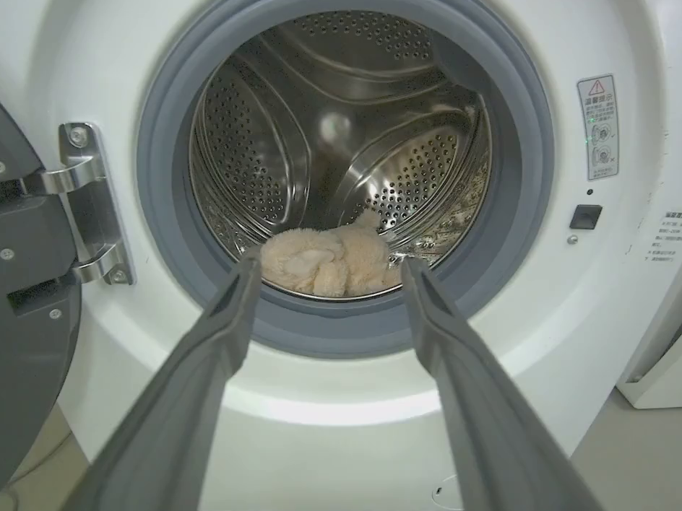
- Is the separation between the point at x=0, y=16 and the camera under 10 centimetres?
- no
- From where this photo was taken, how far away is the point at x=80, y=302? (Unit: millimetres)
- 288 millimetres
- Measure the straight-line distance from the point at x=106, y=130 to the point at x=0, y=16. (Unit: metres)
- 0.089 metres
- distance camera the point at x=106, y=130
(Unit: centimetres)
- 25.9 centimetres
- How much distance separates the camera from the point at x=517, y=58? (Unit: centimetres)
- 24.0 centimetres
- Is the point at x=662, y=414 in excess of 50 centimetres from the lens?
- yes
